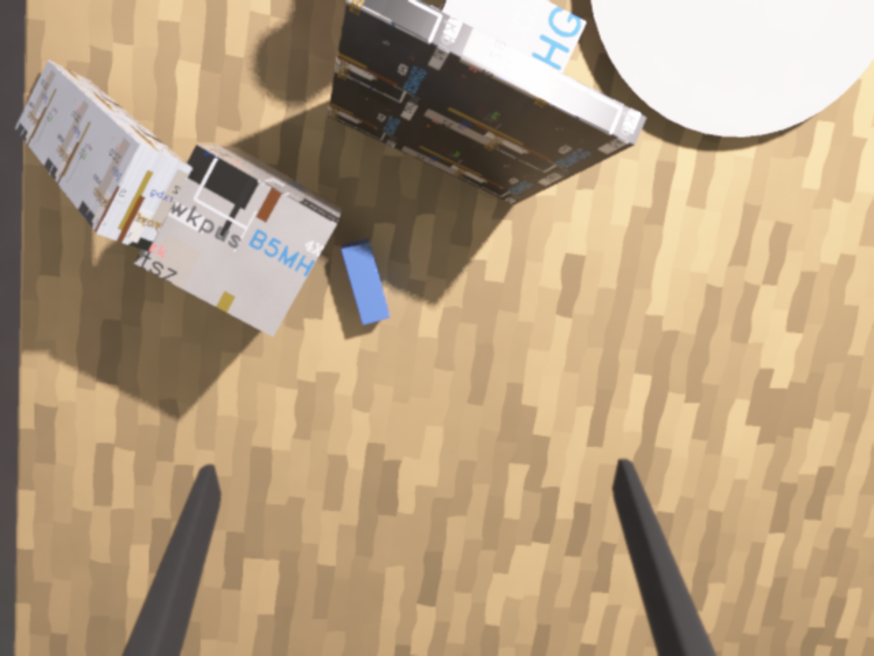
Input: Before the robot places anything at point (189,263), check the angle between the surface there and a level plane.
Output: 0°
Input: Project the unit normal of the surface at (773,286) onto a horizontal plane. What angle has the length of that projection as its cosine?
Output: 90°
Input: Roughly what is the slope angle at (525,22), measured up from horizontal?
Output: 0°
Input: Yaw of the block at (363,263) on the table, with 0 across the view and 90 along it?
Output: 76°
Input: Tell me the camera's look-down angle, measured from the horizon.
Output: 76°
